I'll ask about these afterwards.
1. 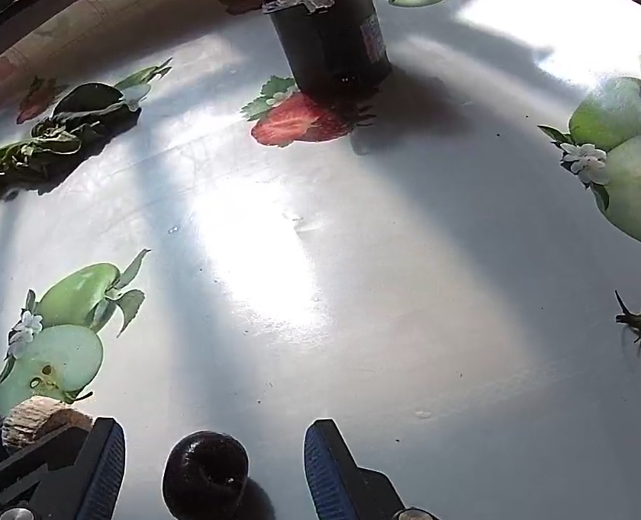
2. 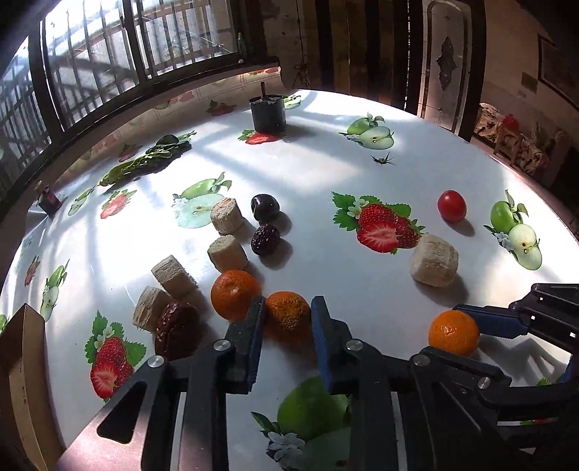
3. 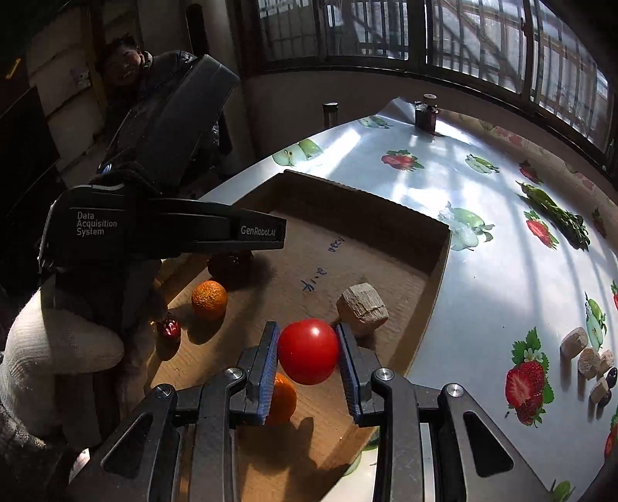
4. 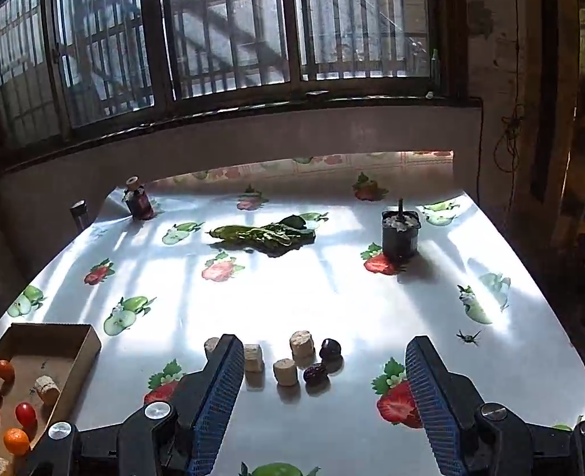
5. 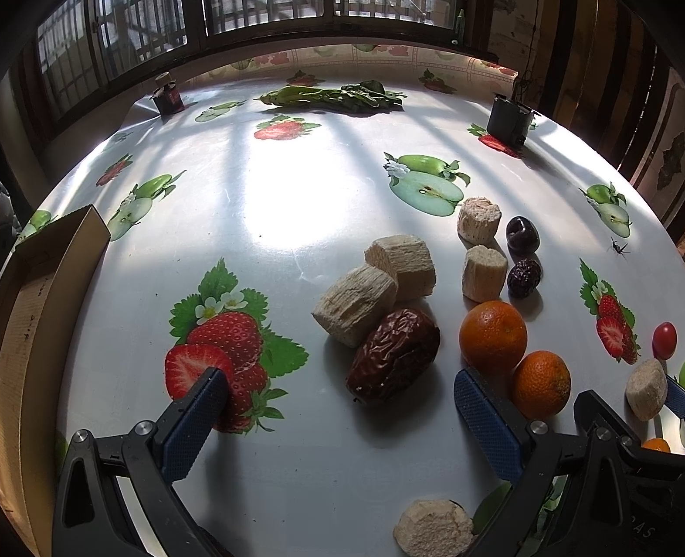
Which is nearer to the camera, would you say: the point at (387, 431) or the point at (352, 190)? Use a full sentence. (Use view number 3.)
Checking the point at (387, 431) against the point at (352, 190), the one with less depth is the point at (387, 431).
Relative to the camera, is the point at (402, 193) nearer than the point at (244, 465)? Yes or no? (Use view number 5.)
no
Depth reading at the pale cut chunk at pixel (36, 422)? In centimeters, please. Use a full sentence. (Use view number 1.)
The pale cut chunk at pixel (36, 422) has a depth from the camera of 12.7 cm.
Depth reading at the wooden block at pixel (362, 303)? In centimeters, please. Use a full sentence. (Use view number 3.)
The wooden block at pixel (362, 303) sits 14.9 cm from the camera.
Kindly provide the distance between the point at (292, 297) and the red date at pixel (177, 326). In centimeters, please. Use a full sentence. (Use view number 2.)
The point at (292, 297) and the red date at pixel (177, 326) are 7.4 cm apart.
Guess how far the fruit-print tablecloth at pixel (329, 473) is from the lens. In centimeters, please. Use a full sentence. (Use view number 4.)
The range from the camera to the fruit-print tablecloth at pixel (329, 473) is 26.4 cm.
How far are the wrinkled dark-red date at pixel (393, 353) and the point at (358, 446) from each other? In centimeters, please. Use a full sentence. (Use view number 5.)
The wrinkled dark-red date at pixel (393, 353) and the point at (358, 446) sit about 4.2 cm from each other.
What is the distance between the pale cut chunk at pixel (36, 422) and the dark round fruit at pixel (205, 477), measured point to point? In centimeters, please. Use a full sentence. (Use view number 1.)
distance from the pale cut chunk at pixel (36, 422) to the dark round fruit at pixel (205, 477) is roughly 6.7 cm
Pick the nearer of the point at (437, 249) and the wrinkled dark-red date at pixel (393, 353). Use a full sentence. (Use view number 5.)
Weighing the point at (437, 249) against the wrinkled dark-red date at pixel (393, 353) for camera distance, the nearer is the wrinkled dark-red date at pixel (393, 353).
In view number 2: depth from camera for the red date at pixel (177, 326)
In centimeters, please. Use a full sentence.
The depth of the red date at pixel (177, 326) is 11.9 cm.
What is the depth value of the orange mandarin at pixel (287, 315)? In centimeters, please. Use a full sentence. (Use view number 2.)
Looking through the camera, the orange mandarin at pixel (287, 315) is about 11.5 cm away.
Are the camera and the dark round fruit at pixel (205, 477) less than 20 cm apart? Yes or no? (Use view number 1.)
yes
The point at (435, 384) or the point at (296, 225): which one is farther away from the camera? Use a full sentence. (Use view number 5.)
Seen from the camera, of the point at (435, 384) and the point at (296, 225) the further one is the point at (296, 225).
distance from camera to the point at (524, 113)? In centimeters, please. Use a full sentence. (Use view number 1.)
By my estimate, the point at (524, 113) is 20.2 cm from the camera.
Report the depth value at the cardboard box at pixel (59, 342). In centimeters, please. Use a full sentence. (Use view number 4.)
The scene depth at the cardboard box at pixel (59, 342) is 44.2 cm.
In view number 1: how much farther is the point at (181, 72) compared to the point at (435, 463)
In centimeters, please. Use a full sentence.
How much farther the point at (181, 72) is than the point at (435, 463) from the camera: 22.9 cm.
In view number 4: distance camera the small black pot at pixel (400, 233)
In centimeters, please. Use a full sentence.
From where the picture was taken, the small black pot at pixel (400, 233) is about 51.1 cm away.
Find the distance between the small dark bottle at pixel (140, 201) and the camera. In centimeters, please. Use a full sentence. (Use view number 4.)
The image puts the small dark bottle at pixel (140, 201) at a depth of 80.8 cm.
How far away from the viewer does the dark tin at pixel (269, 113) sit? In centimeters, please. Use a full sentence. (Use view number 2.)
The range from the camera to the dark tin at pixel (269, 113) is 31.8 cm.
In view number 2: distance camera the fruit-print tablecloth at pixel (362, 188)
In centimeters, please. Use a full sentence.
By my estimate, the fruit-print tablecloth at pixel (362, 188) is 21.8 cm from the camera.
